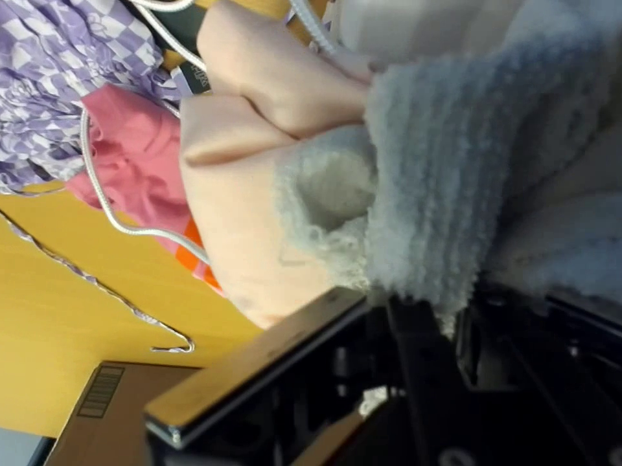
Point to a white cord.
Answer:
(115, 221)

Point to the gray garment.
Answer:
(438,175)

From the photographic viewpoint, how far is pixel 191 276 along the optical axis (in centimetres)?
56.0

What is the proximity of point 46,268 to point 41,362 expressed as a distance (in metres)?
0.270

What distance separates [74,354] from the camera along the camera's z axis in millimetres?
746

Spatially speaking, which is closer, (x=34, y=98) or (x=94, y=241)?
(x=34, y=98)

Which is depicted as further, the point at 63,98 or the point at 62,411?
the point at 62,411

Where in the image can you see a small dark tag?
[197,76]

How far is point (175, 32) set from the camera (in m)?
0.344

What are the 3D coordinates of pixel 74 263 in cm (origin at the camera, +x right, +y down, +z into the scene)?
(-27.3, 3.6, 57.7)

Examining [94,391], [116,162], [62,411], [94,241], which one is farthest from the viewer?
[62,411]

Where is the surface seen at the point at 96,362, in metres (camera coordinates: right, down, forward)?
(-0.326, 0.198, 0.754)

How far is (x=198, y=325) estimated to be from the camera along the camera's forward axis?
24.95 inches

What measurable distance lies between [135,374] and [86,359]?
0.302 feet

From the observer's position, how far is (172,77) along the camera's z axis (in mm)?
366

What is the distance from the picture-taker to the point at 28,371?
816mm

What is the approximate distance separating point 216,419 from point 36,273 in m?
0.607

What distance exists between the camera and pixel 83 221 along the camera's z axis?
0.520 metres

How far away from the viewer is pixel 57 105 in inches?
15.55

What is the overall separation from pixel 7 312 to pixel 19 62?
0.438 metres
